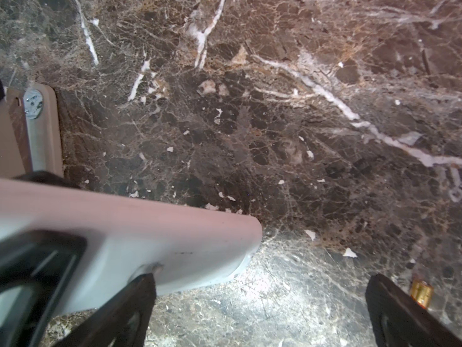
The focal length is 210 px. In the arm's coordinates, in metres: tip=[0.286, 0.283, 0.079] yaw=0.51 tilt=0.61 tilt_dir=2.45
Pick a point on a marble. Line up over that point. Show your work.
Marble: pixel (355, 99)
Going straight down, the gripper lands at: (279, 246)
Offset right in the image ≈ 0.057 m
Offset up in the image ≈ 0.100 m
Image right, in the arm's axes = (cos(yaw), sin(yaw)) = (cos(0.51), sin(0.51)) = (0.873, 0.488)
Image up, in the arm's axes = (-sin(yaw), cos(yaw)) = (-0.488, 0.873)
Move = offset right * image right + offset up * image up = 0.057 * (0.873, 0.488) + 0.100 * (-0.488, 0.873) = (0.001, 0.115) m
Target = tip + move = (0.286, 0.283) + (0.001, 0.115) = (0.287, 0.398) m
Distance to move = sqrt(0.001^2 + 0.115^2) = 0.115 m
Lined up before moving (within 0.02 m)? 0.115 >= 0.02, so no
